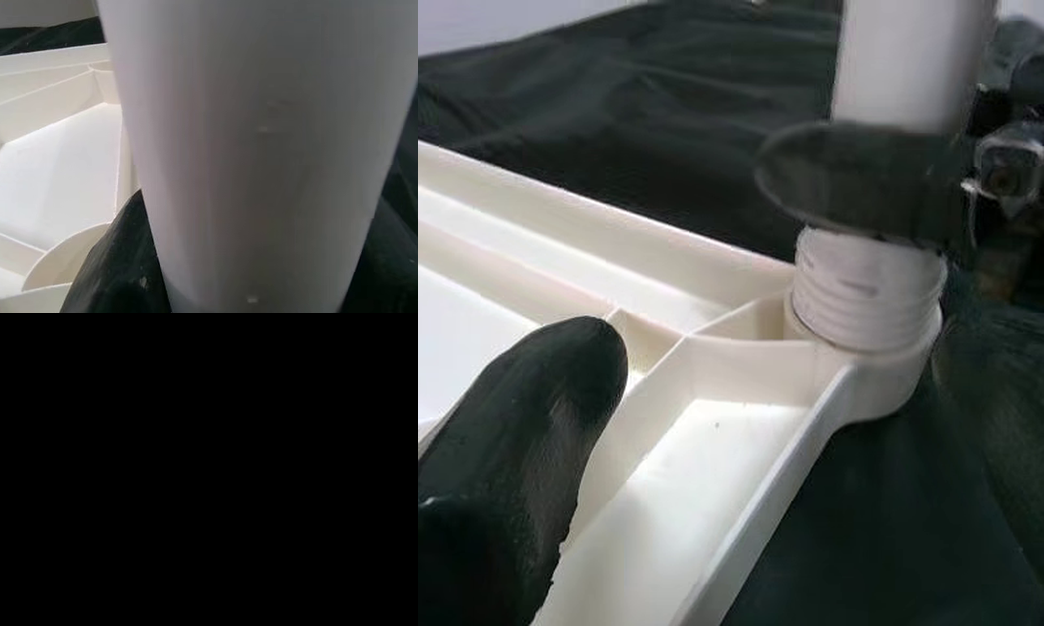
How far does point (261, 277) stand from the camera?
5.3cm

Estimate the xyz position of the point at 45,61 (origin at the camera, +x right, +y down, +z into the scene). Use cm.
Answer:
(-12.9, -7.5, 26.6)

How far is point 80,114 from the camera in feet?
0.879

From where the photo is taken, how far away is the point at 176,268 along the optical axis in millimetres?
58

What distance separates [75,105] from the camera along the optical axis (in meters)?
0.266

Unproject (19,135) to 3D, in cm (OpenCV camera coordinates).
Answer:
(-14.1, -1.5, 25.2)

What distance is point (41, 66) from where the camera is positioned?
0.863 feet

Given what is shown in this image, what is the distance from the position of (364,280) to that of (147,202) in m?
0.039

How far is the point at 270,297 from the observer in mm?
54

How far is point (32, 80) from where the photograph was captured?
25.5cm

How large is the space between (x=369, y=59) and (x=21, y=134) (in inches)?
10.39

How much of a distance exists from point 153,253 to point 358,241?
0.036 metres

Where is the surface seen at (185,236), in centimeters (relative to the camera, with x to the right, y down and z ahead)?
(-0.4, 1.2, 5.3)

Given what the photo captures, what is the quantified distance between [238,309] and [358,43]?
4.5 centimetres

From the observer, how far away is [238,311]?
5.7cm

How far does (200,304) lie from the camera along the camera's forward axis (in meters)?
0.059

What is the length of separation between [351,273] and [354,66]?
0.036m
